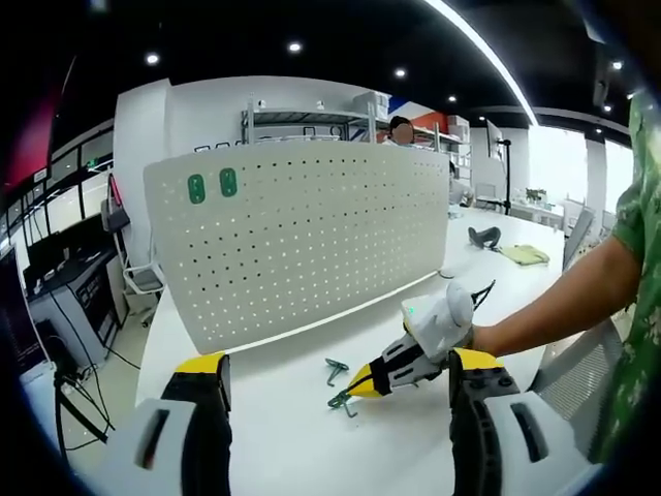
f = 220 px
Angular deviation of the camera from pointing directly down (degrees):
70
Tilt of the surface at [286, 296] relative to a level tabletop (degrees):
90
